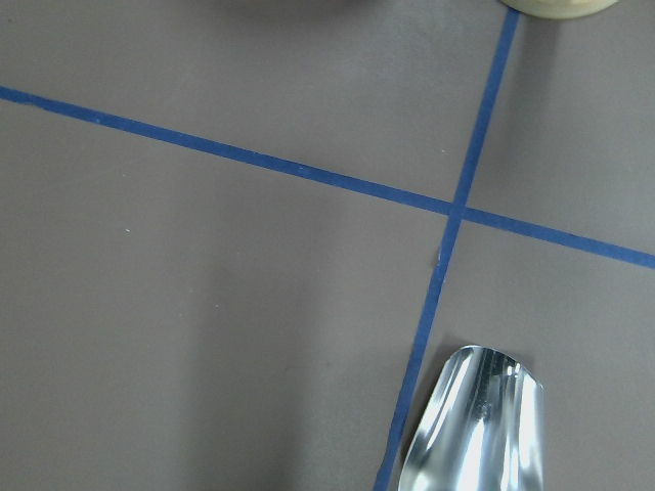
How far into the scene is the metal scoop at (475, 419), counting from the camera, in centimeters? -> 33.7
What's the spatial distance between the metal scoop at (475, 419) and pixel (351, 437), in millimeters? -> 92
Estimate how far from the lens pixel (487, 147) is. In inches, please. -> 13.9
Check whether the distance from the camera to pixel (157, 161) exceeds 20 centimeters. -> yes
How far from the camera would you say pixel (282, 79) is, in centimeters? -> 36.1
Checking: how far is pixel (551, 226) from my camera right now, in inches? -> 13.8
